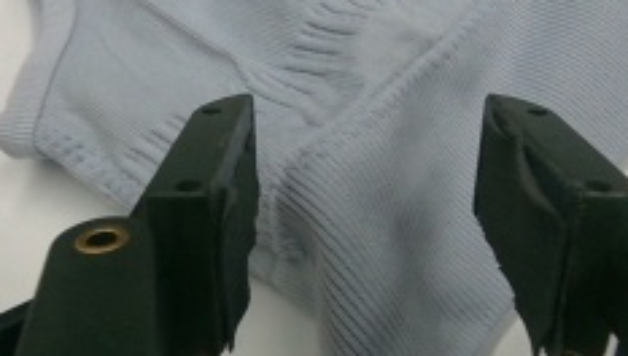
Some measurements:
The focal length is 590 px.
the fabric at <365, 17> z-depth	0.148 m
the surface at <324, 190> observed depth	0.106 m
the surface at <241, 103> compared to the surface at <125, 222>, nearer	the surface at <125, 222>
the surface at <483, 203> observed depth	0.101 m
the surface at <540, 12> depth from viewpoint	0.162 m
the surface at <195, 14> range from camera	0.171 m
